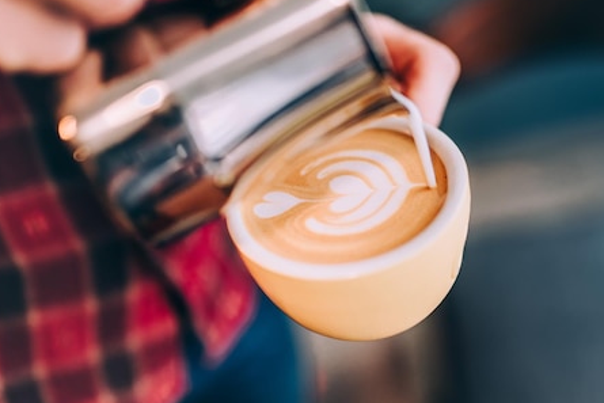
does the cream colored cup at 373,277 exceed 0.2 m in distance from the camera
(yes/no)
yes

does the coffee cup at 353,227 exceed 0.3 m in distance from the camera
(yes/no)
yes

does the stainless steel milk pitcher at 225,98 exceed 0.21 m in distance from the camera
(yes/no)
yes

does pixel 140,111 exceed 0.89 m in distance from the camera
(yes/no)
no

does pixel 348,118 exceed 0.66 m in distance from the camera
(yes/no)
no

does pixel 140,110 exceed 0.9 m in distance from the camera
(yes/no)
no

